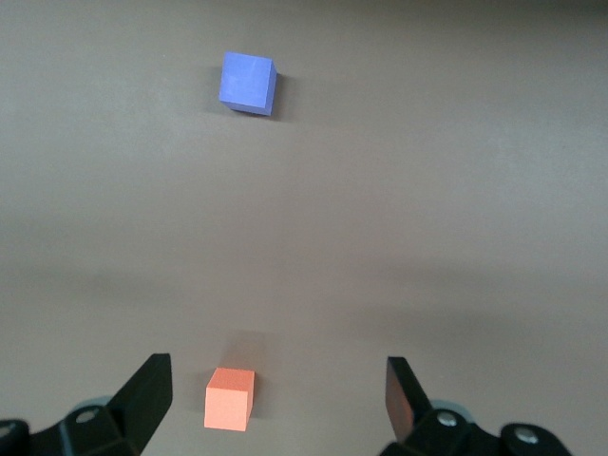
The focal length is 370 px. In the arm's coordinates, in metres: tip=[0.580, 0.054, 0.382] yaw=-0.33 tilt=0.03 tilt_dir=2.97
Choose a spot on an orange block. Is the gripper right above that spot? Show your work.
Orange block: pixel (229, 399)
Where the gripper would land: (303, 238)
Offset right in the picture ≈ -0.109 m
Offset up in the picture ≈ -0.224 m
Picture right, in the arm's axes = (cos(yaw), sin(yaw)) = (cos(-0.33), sin(-0.33)) = (0.946, -0.324)
Picture up, in the arm's axes = (-sin(yaw), cos(yaw)) = (0.324, 0.946)
Move = offset right * picture right + offset up * picture up = -0.109 * (0.946, -0.324) + (-0.224) * (0.324, 0.946) = (-0.176, -0.177) m
Goal = tip + move = (0.580, 0.054) + (-0.176, -0.177) = (0.404, -0.123) m
Length of the move = sqrt((-0.176)^2 + (-0.177)^2) = 0.250 m
Lined up (within 0.02 m)? 0.250 >= 0.02, so no
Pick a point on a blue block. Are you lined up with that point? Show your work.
Blue block: pixel (248, 83)
Where the gripper would land: (303, 238)
Offset right in the picture ≈ -0.064 m
Offset up in the picture ≈ 0.206 m
Picture right, in the arm's axes = (cos(yaw), sin(yaw)) = (cos(-0.33), sin(-0.33)) = (0.946, -0.324)
Picture up, in the arm's axes = (-sin(yaw), cos(yaw)) = (0.324, 0.946)
Move = offset right * picture right + offset up * picture up = -0.064 * (0.946, -0.324) + 0.206 * (0.324, 0.946) = (0.006, 0.216) m
Goal = tip + move = (0.580, 0.054) + (0.006, 0.216) = (0.586, 0.270) m
Length of the move = sqrt(0.006^2 + 0.216^2) = 0.216 m
Lined up (within 0.02 m)? 0.216 >= 0.02, so no
